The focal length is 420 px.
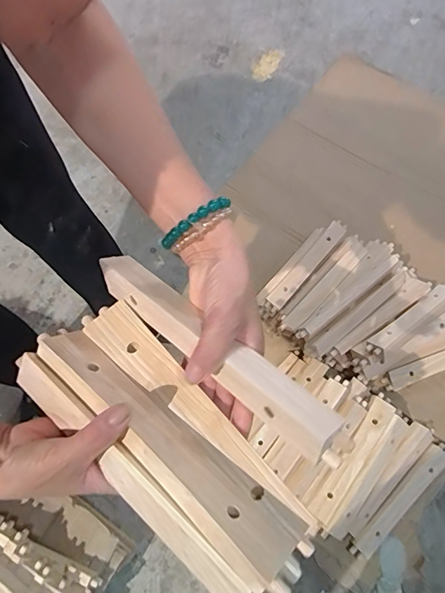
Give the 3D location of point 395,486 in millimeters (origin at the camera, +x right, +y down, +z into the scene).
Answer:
(330, 363, 770)

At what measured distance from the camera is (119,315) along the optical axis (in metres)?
0.385

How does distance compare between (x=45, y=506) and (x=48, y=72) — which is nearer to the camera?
(x=48, y=72)

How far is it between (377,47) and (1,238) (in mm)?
1178

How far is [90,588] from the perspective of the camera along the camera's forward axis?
0.677 meters

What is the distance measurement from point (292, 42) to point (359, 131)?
1.324 feet

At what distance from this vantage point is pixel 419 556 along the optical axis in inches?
29.26

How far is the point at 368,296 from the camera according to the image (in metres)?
0.829

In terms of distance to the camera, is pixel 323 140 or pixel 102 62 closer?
pixel 102 62

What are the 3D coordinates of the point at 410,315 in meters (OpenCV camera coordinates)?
(0.387, 0.040, 0.841)

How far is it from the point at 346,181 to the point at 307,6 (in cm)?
65.6

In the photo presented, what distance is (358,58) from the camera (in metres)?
1.200

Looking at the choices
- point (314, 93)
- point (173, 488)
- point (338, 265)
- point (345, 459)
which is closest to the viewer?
point (173, 488)

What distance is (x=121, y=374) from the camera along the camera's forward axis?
1.169 feet

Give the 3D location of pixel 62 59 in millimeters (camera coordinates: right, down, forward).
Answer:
(-116, -172, 315)

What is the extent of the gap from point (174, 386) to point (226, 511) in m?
0.110

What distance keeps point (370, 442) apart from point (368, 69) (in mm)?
1012

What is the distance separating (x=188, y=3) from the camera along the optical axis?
137.8 cm

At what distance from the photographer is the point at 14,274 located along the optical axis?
1.085 meters

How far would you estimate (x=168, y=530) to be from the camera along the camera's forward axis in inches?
11.54

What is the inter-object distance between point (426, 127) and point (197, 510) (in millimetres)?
1125

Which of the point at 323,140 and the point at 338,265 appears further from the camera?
the point at 323,140

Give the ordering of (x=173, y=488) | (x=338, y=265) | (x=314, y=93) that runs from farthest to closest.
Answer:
(x=314, y=93), (x=338, y=265), (x=173, y=488)
